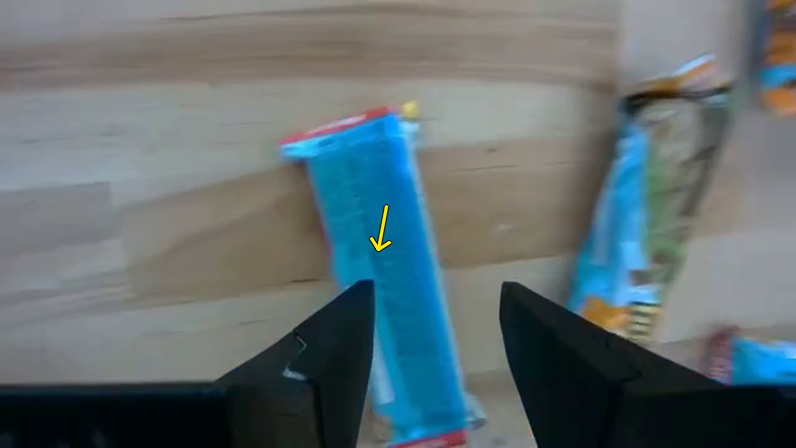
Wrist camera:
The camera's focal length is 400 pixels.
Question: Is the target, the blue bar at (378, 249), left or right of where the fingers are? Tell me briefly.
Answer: left

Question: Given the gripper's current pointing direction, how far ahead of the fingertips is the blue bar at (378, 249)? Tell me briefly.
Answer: Around 16 millimetres forward.

